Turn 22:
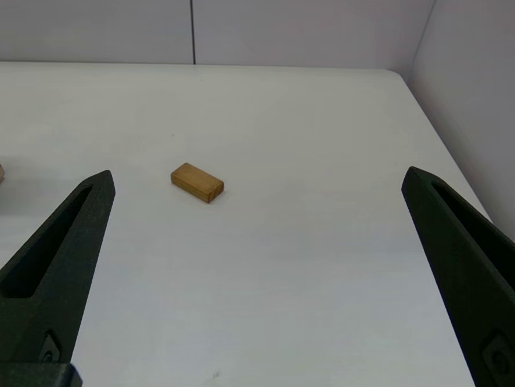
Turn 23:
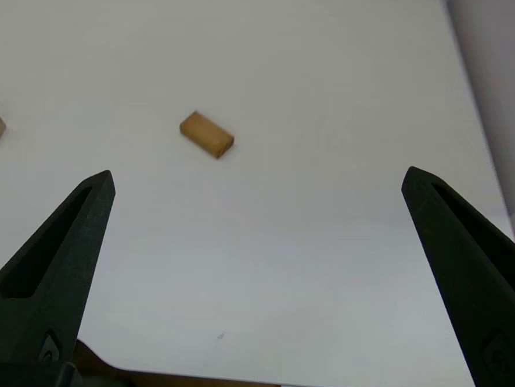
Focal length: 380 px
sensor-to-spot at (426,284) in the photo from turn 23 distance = 15 inches.
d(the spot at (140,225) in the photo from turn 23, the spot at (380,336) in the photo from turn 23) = 10 inches.
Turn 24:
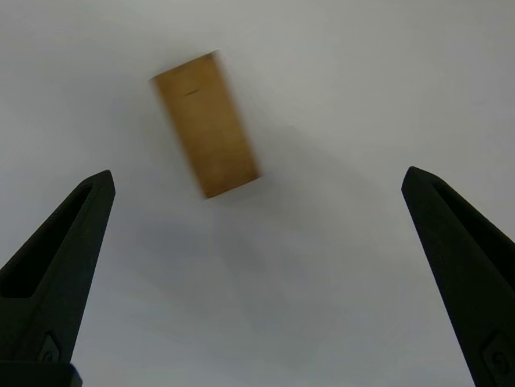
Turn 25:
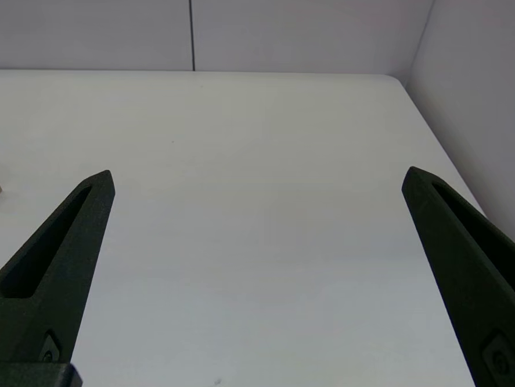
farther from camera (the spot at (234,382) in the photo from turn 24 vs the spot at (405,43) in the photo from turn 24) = The spot at (234,382) in the photo from turn 24.
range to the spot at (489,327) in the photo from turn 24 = 3 inches.
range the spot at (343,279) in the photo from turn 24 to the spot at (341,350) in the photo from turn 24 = 2 inches.
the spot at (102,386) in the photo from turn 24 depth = 10 inches.
